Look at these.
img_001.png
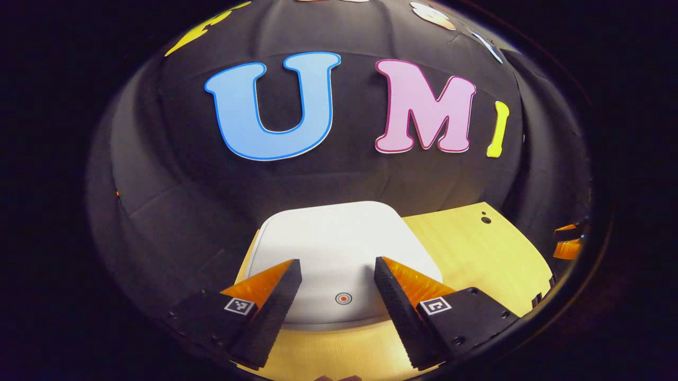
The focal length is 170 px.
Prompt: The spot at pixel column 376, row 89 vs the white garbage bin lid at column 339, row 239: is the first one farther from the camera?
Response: yes

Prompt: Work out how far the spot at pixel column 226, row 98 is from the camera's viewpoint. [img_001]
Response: approx. 27.5 centimetres

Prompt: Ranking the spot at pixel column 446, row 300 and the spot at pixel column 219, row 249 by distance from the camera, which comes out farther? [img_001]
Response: the spot at pixel column 219, row 249

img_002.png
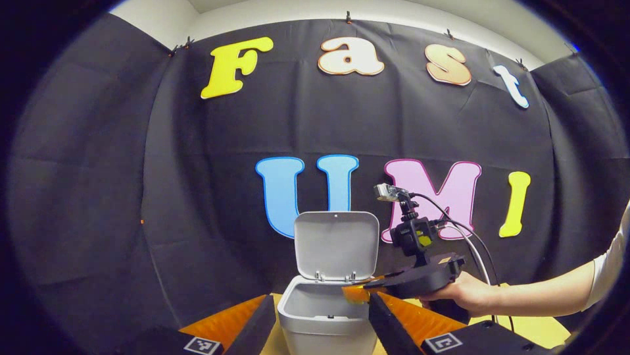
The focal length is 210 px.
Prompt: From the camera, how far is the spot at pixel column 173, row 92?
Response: approx. 68.8 centimetres

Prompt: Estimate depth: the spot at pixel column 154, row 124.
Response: approx. 64.5 centimetres

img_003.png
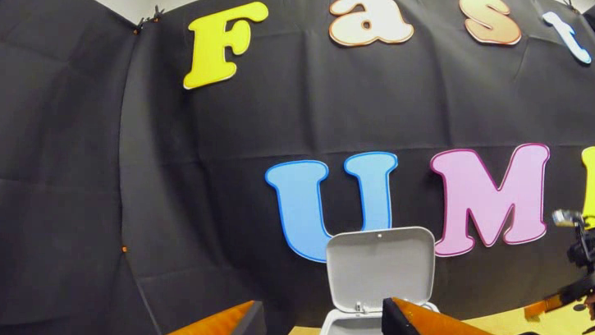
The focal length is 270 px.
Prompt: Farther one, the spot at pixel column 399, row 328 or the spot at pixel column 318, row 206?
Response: the spot at pixel column 318, row 206

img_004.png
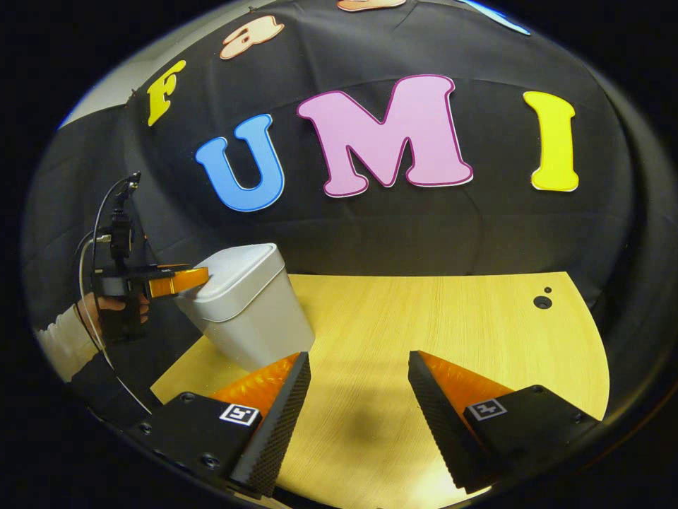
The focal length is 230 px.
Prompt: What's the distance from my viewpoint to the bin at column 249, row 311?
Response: approx. 38.6 centimetres

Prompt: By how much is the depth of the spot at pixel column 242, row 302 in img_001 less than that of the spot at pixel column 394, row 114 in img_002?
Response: 57.7 centimetres

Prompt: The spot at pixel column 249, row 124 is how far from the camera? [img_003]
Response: approx. 70.5 centimetres

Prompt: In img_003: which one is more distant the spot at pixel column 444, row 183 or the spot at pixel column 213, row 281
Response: the spot at pixel column 213, row 281

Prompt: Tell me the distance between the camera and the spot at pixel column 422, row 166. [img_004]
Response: approx. 46.7 centimetres

